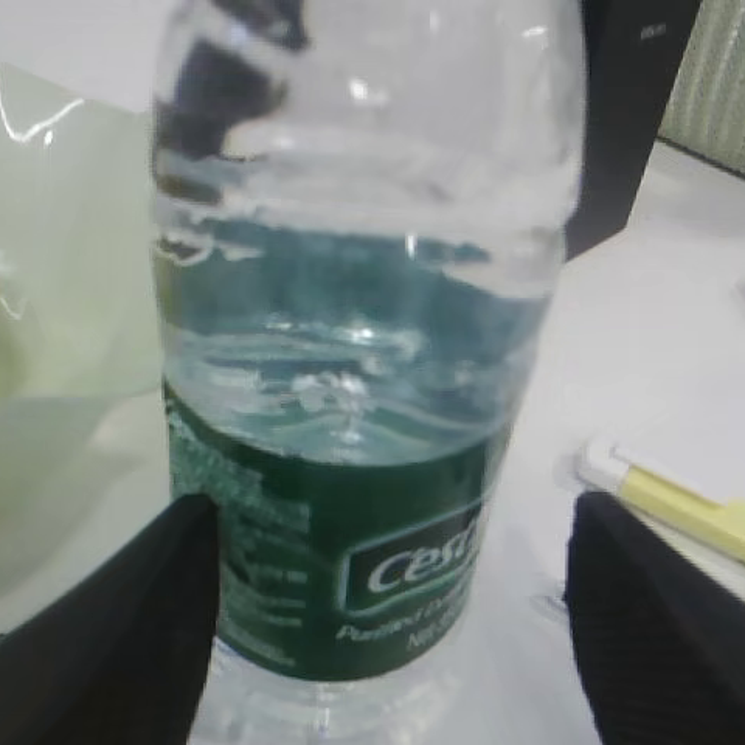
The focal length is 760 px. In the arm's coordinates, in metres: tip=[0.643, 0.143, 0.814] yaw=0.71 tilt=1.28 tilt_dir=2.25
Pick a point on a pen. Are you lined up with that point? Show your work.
Pen: pixel (741, 528)
Spot straight below the gripper: (370, 665)
Offset right in the picture ≈ 0.082 m
Offset up in the picture ≈ 0.036 m
Picture right, in the arm's axes = (cos(yaw), sin(yaw)) = (cos(0.71), sin(0.71)) = (0.758, 0.652)
Picture up, in the arm's axes = (-sin(yaw), cos(yaw)) = (-0.652, 0.758)
Move = offset right × picture right + offset up × picture up = 0.082 × (0.758, 0.652) + 0.036 × (-0.652, 0.758) = (0.039, 0.081) m
Target = tip + move = (0.643, 0.143) + (0.039, 0.081) = (0.682, 0.224) m
Distance to move = √(0.039² + 0.081²) = 0.090 m
Lined up (within 0.02 m)? 0.090 ≥ 0.02, so no
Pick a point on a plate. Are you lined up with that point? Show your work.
Plate: pixel (30, 171)
Spot straight below the gripper: (370, 665)
Offset right in the picture ≈ -0.118 m
Offset up in the picture ≈ 0.159 m
Picture right, in the arm's axes = (cos(yaw), sin(yaw)) = (cos(0.71), sin(0.71)) = (0.758, 0.652)
Picture up, in the arm's axes = (-sin(yaw), cos(yaw)) = (-0.652, 0.758)
Move = offset right × picture right + offset up × picture up = -0.118 × (0.758, 0.652) + 0.159 × (-0.652, 0.758) = (-0.193, 0.044) m
Target = tip + move = (0.643, 0.143) + (-0.193, 0.044) = (0.450, 0.187) m
Distance to move = √((-0.193)² + 0.044²) = 0.198 m
Lined up (within 0.02 m)? 0.198 ≥ 0.02, so no
